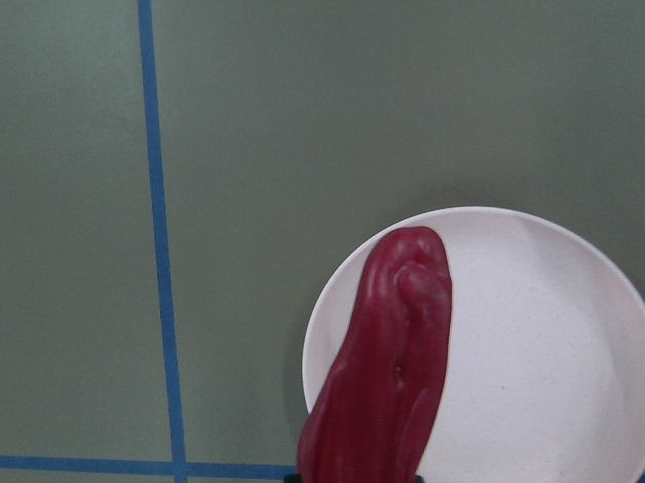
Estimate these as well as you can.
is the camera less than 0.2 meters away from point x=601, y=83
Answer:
Nope
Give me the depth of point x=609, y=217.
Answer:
0.285 meters or so.
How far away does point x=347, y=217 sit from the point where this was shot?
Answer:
Looks like 0.313 meters.
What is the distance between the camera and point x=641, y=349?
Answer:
Its depth is about 0.264 meters.
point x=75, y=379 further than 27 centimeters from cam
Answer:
Yep
